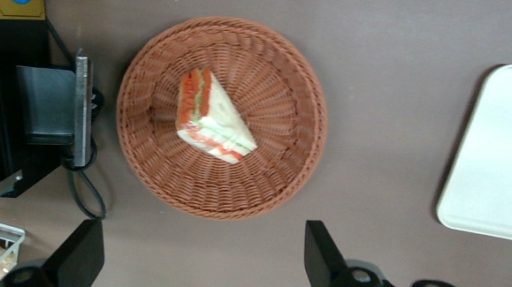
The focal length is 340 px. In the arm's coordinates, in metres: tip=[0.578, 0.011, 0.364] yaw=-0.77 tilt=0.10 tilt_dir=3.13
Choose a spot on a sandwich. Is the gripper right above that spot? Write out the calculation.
Sandwich: at (213, 120)
Where the gripper would land: (239, 95)
Gap right in the image ≈ -0.026 m
Gap up in the image ≈ -0.010 m
Image right, in the arm's axes = (cos(yaw), sin(yaw)) = (cos(-0.77), sin(-0.77)) = (0.718, -0.696)
Image up, in the arm's axes = (-sin(yaw), cos(yaw)) = (0.696, 0.718)
Move = gap right * image right + gap up * image up = -0.026 * (0.718, -0.696) + (-0.010) * (0.696, 0.718) = (-0.026, 0.011) m
New position = tip + move = (0.578, 0.011) + (-0.026, 0.011) = (0.552, 0.022) m
Length of the move = sqrt((-0.026)^2 + 0.011^2) = 0.028 m
Lined up (within 0.02 m)? 0.028 >= 0.02, so no
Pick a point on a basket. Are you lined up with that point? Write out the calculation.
Basket: at (301, 162)
Where the gripper would land: (239, 95)
Gap right in the image ≈ 0.089 m
Gap up in the image ≈ -0.093 m
Image right, in the arm's axes = (cos(yaw), sin(yaw)) = (cos(-0.77), sin(-0.77)) = (0.718, -0.696)
Image up, in the arm's axes = (-sin(yaw), cos(yaw)) = (0.696, 0.718)
Move = gap right * image right + gap up * image up = 0.089 * (0.718, -0.696) + (-0.093) * (0.696, 0.718) = (-0.001, -0.129) m
New position = tip + move = (0.578, 0.011) + (-0.001, -0.129) = (0.577, -0.118) m
Length of the move = sqrt((-0.001)^2 + (-0.129)^2) = 0.129 m
Lined up (within 0.02 m)? 0.129 >= 0.02, so no
